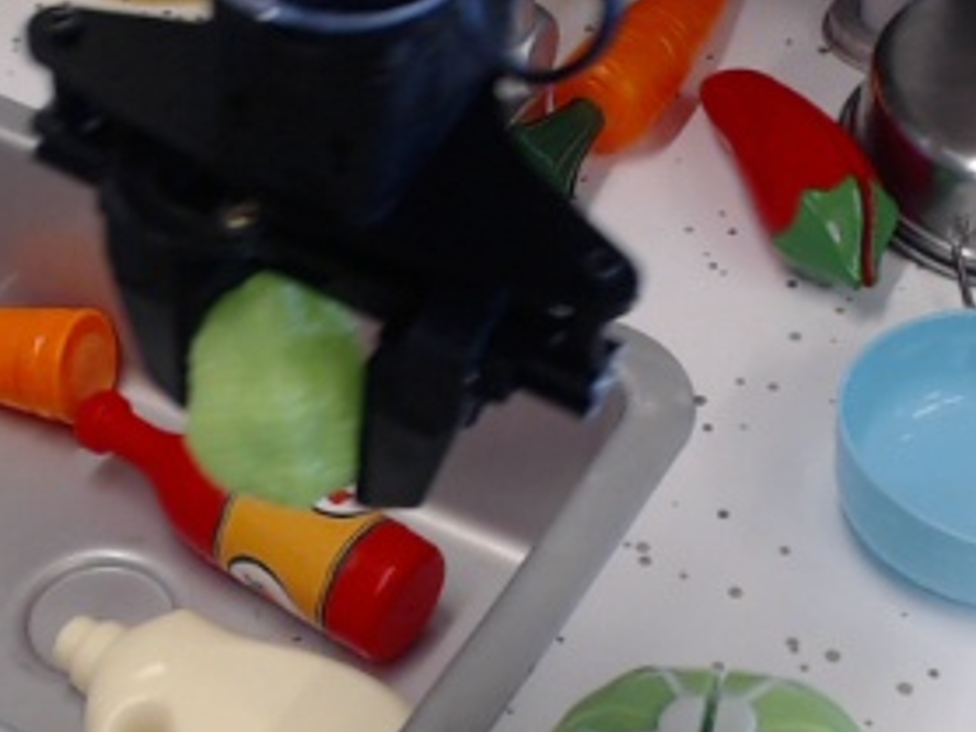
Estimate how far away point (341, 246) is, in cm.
33.0
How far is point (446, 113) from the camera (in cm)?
31.7
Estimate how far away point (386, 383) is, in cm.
32.8
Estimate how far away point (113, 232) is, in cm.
33.5
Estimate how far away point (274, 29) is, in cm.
27.3
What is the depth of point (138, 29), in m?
0.328
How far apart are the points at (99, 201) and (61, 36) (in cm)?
2.6
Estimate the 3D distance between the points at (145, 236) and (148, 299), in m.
0.016
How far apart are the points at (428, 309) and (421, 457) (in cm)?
3.0
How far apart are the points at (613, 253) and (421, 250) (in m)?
0.028
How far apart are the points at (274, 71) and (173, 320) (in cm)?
6.9
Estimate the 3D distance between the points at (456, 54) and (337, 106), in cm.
2.5
